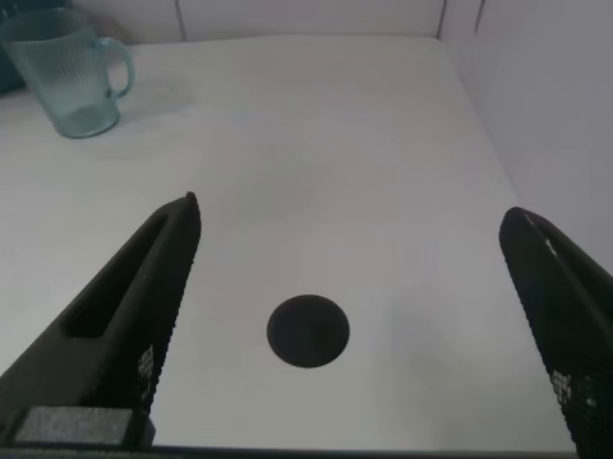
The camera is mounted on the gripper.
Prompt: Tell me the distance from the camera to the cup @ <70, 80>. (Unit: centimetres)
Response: approximately 41.6 centimetres

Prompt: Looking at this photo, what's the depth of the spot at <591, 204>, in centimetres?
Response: approximately 29.8 centimetres

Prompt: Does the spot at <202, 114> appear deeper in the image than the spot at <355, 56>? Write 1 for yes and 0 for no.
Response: 0

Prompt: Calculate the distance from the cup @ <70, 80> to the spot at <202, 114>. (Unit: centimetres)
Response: approximately 13.9 centimetres

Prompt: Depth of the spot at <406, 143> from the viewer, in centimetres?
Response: approximately 45.8 centimetres

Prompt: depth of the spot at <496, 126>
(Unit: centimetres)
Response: approximately 45.4 centimetres

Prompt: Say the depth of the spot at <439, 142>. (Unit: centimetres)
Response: approximately 46.1 centimetres

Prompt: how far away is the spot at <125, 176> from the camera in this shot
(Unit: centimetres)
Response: approximately 41.9 centimetres

